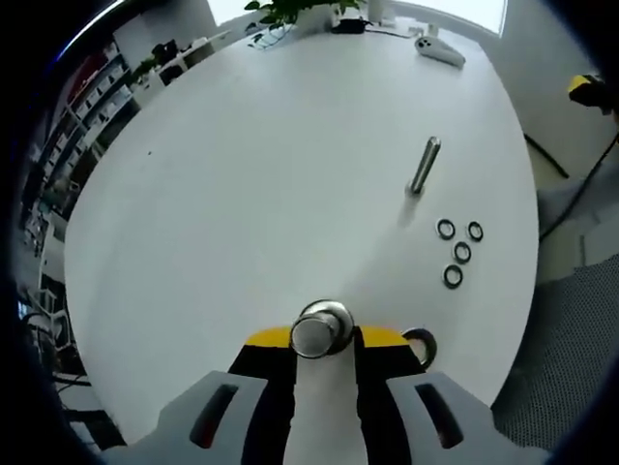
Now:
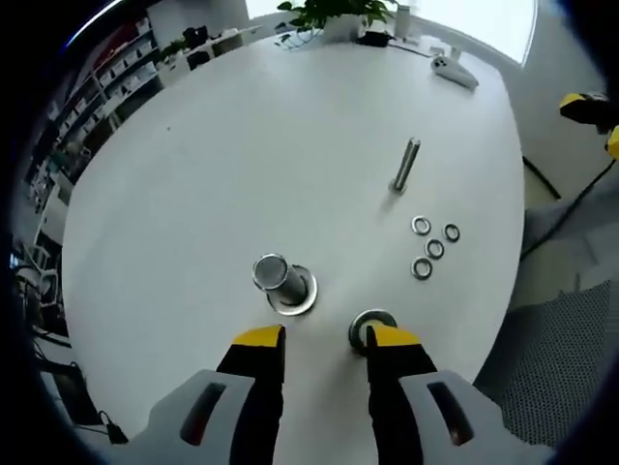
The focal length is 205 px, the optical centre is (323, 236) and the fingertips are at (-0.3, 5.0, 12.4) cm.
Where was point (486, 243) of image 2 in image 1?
[507, 236]
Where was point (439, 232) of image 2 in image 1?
[463, 233]
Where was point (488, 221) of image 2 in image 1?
[506, 211]
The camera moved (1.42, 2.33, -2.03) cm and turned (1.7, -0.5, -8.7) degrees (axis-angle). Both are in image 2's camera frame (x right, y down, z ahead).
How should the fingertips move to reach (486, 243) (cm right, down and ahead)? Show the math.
In image 1: (507, 236)
Lens distortion: too large to triangulate
Depth ≈ 15.8 cm
Right of the camera ≈ 16.3 cm
Down from the camera ≈ 0.7 cm
Offset = (right, down, depth) − fingertips = (16.3, 0.7, 15.8) − (-0.3, 5.0, 12.4) = (16.6, -4.3, 3.4) cm
Is that point where the fingertips would close? no
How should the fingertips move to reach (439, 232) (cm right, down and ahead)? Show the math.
In image 1: (463, 233)
Lens distortion: too large to triangulate
Depth ≈ 16.5 cm
Right of the camera ≈ 10.6 cm
Down from the camera ≈ -0.3 cm
Offset = (right, down, depth) − fingertips = (10.6, -0.3, 16.5) − (-0.3, 5.0, 12.4) = (10.9, -5.3, 4.1) cm
Is that point where the fingertips would close? no
